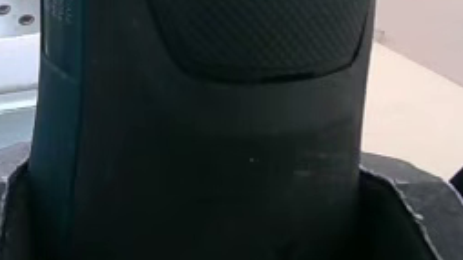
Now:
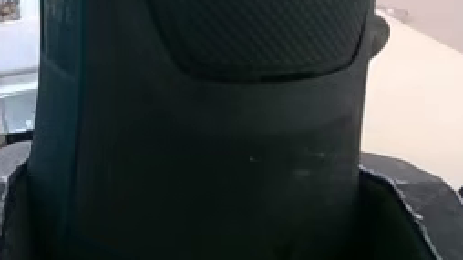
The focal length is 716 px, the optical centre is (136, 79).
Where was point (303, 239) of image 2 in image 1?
on the gripper
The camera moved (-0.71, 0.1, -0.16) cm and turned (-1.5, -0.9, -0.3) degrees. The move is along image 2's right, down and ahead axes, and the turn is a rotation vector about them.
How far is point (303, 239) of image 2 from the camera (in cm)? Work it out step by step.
Same point in image 1: it moves with the camera, so can't triangulate
Depth ≈ 7.5 cm
